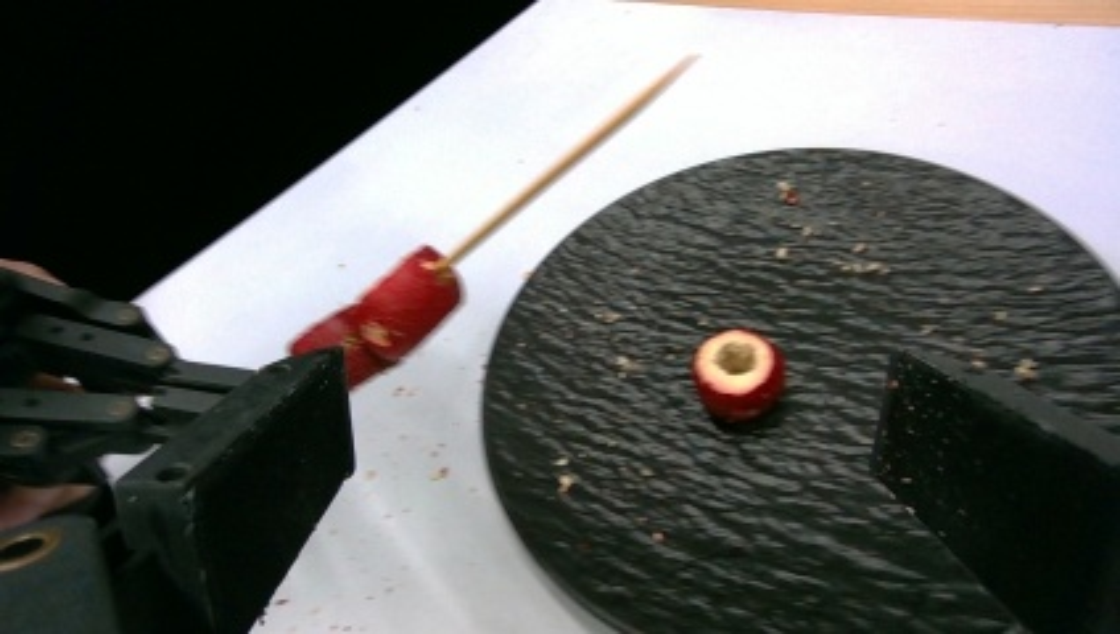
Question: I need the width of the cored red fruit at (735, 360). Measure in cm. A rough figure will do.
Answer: 3

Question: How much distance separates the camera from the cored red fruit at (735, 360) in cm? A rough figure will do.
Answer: 20

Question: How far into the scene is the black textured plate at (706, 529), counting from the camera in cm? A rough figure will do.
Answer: 17

